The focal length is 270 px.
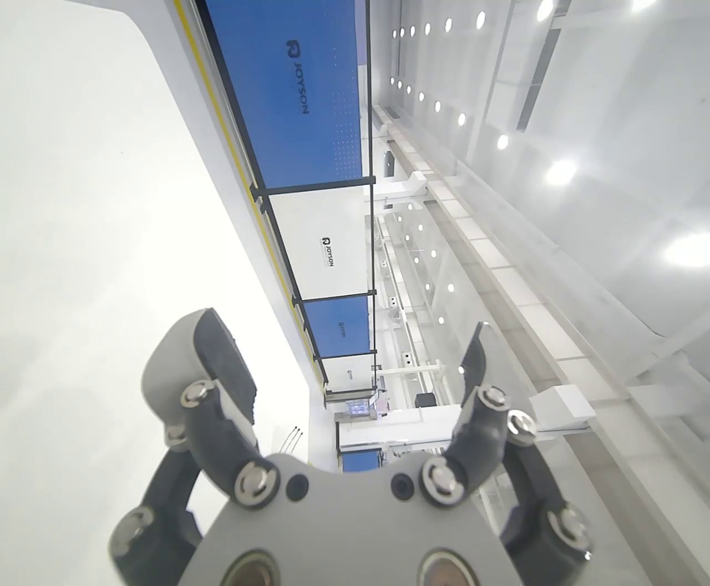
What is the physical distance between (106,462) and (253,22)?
87.21 inches

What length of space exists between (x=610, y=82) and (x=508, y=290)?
2.38 m

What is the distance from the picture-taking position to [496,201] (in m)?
4.07

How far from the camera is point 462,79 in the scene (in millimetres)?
4342

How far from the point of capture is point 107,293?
8.35 inches

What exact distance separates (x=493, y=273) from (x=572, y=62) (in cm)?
250.6

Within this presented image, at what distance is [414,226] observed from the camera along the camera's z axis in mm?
6315

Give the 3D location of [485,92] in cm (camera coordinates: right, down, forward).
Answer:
(212.3, -341.5, 389.2)

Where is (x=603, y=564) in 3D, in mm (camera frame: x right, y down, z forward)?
(2643, 2661, 2378)

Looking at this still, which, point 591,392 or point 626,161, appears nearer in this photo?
point 626,161

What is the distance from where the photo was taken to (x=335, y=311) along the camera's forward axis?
2.84 meters

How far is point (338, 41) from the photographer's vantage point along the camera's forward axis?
148.1 cm

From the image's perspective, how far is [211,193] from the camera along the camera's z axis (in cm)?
39.1

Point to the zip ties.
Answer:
[296,430]

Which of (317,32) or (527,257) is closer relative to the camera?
(317,32)

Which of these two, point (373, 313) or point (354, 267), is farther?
point (373, 313)

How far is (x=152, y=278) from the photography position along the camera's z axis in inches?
10.40

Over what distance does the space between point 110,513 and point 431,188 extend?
5694 mm
